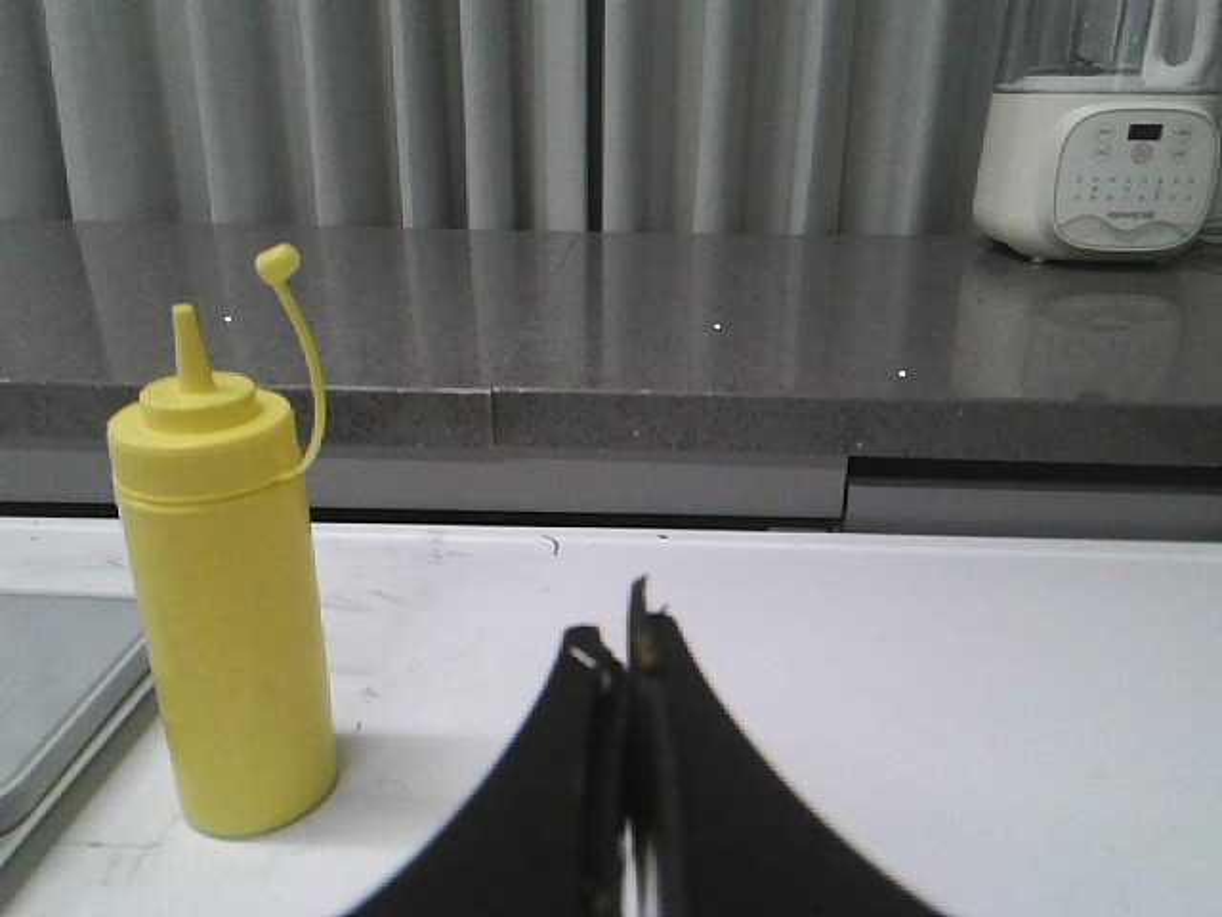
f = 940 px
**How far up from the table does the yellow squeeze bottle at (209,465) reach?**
It stands 178 millimetres high.

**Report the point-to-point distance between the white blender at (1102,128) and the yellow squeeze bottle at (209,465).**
They're about 821 millimetres apart.

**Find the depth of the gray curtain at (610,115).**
1101 millimetres or so.

